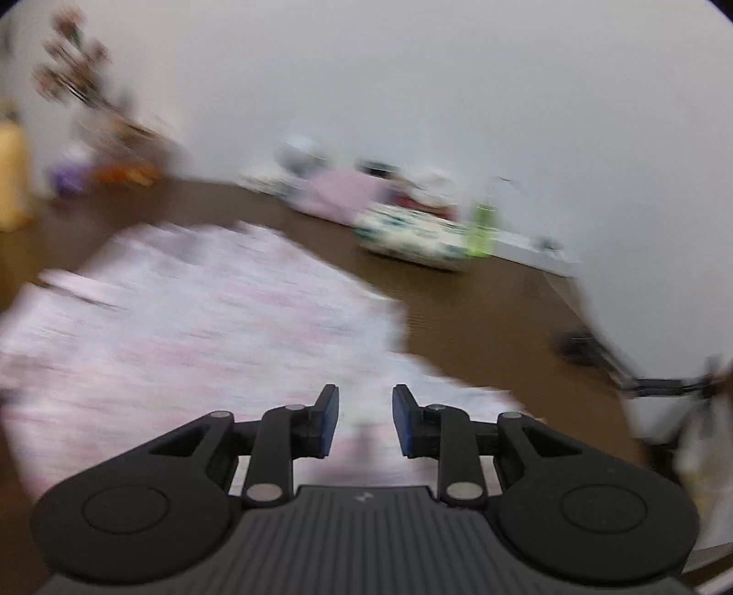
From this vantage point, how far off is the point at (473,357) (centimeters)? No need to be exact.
30 cm
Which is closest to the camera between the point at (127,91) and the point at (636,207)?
the point at (636,207)
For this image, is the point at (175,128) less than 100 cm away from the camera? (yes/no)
yes
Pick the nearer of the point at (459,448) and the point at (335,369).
the point at (459,448)
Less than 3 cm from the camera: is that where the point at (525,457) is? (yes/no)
no
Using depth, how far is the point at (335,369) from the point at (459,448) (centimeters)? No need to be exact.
20 cm
